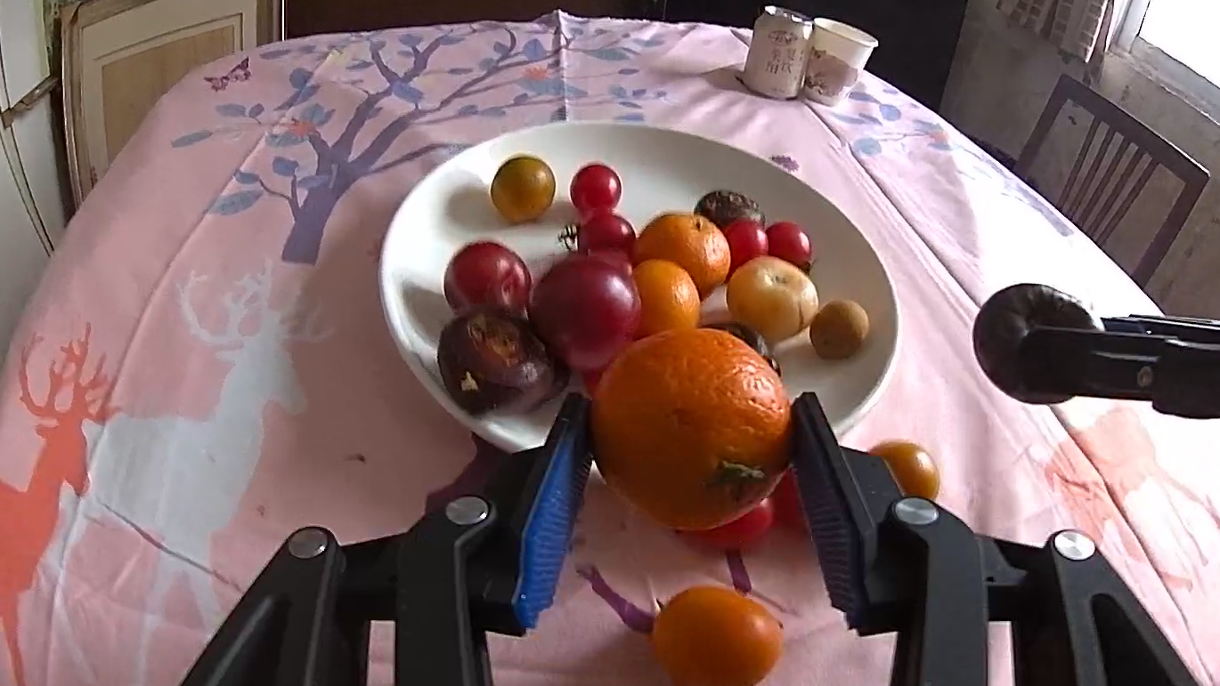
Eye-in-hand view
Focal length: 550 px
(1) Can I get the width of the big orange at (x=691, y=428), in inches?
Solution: 1.7 in
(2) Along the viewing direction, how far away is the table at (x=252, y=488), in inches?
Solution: 6.0 in
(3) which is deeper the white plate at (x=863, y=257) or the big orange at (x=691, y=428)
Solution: the white plate
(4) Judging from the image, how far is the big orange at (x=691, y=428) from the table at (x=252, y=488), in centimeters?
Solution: 18.8 cm
